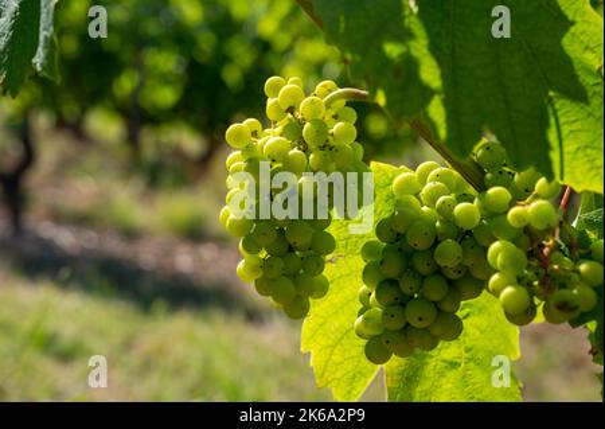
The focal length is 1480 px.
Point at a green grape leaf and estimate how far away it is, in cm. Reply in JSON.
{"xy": [344, 305], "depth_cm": 89.9}
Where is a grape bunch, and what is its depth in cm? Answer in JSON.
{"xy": [297, 155], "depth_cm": 74.9}
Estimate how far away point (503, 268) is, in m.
0.682
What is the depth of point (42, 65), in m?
0.841
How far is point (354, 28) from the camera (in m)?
0.691
